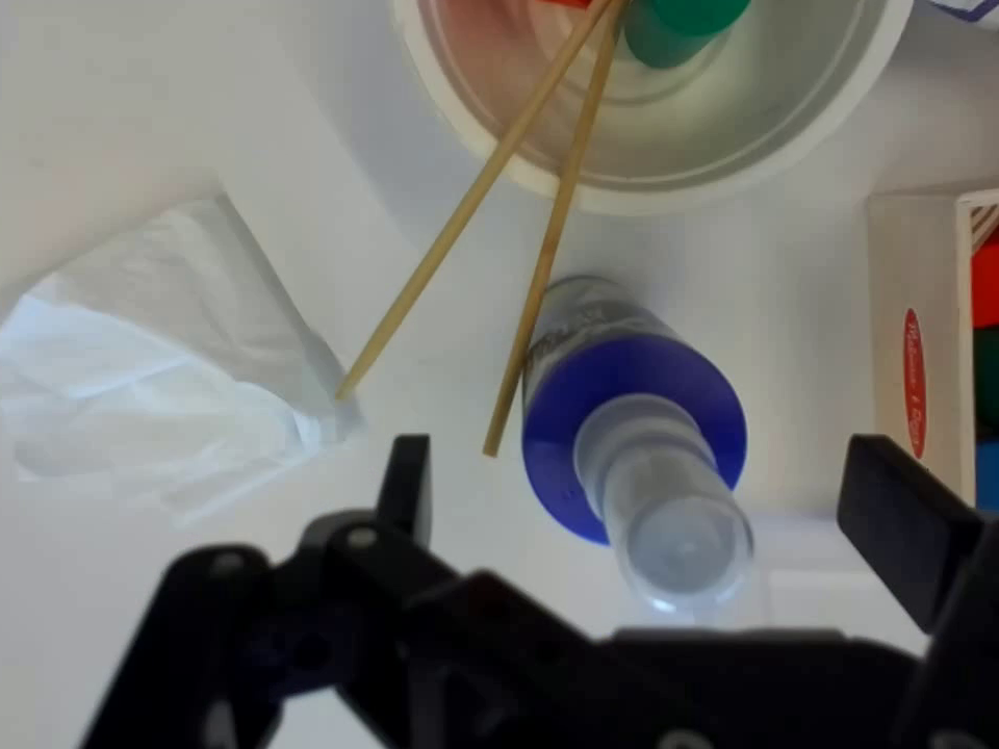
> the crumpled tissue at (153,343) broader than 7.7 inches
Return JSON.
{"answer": false}
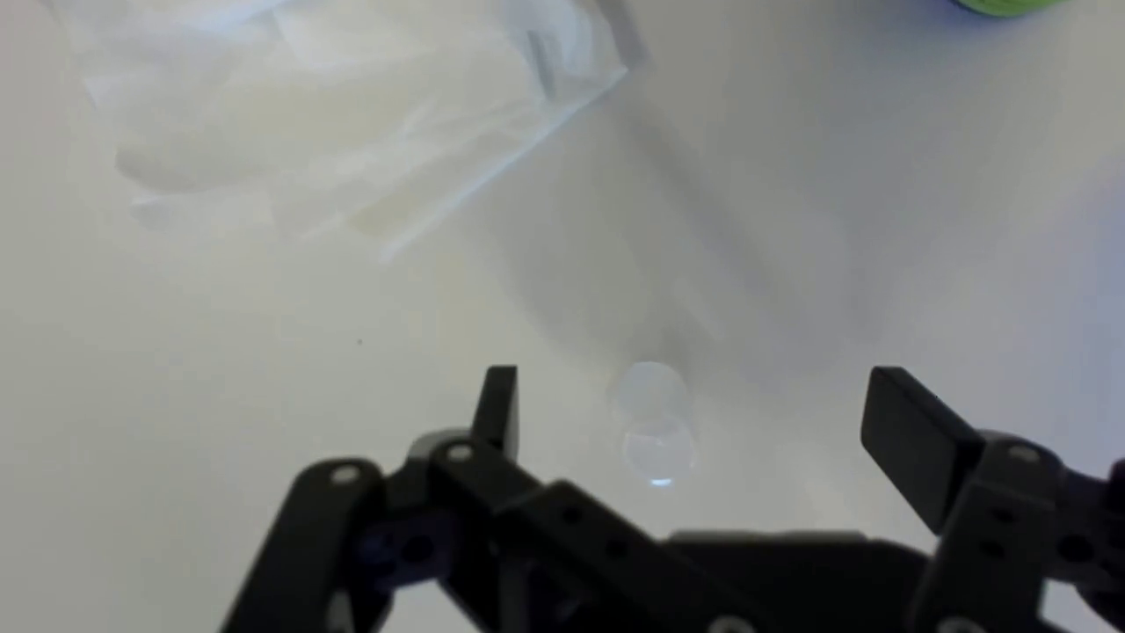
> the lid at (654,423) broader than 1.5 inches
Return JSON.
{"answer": false}
